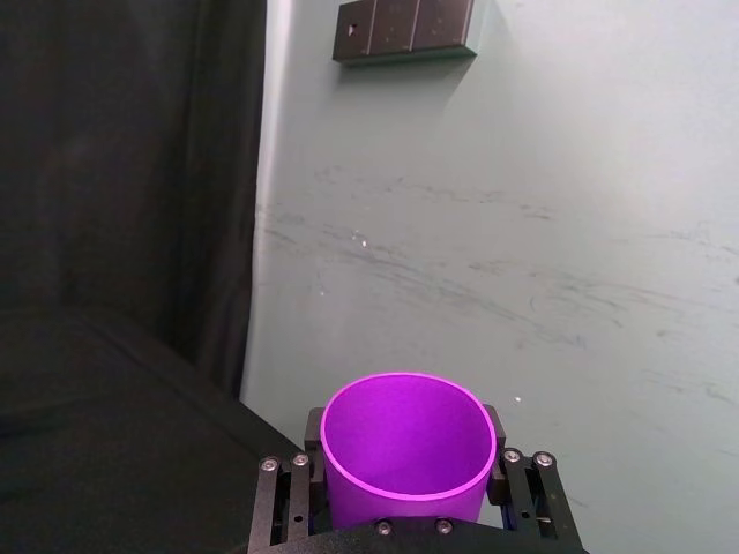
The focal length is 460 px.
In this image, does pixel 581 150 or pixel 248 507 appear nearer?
pixel 248 507

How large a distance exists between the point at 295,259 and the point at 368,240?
209mm

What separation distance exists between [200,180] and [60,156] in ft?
0.73

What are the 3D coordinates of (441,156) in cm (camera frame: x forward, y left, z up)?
(67.8, -10.9, 18.2)

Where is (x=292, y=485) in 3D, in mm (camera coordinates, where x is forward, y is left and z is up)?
(129, 22, -59)

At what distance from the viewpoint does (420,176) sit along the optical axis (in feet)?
2.31

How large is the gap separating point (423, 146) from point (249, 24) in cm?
42.2

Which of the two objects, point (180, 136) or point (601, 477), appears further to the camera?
point (180, 136)

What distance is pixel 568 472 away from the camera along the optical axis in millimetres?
562

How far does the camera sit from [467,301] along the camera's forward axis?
65.4 centimetres

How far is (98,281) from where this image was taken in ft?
2.54

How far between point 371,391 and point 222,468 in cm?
32.7

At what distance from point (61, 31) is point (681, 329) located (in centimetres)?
90.0

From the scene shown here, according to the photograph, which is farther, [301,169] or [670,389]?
[301,169]

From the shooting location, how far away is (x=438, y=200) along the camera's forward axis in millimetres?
684

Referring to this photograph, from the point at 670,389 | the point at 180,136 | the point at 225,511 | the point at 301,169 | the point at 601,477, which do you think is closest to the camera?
the point at 225,511

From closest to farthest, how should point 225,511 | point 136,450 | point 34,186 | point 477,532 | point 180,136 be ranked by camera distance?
point 477,532 → point 225,511 → point 136,450 → point 34,186 → point 180,136

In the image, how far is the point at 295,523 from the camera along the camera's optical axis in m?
0.12

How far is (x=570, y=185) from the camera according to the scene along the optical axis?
1.805ft

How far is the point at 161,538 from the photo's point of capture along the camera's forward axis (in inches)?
13.06

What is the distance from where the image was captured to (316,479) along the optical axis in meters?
0.13

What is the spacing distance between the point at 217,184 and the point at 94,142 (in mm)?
219

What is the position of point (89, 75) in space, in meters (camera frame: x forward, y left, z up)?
(0.691, 0.428, 0.311)
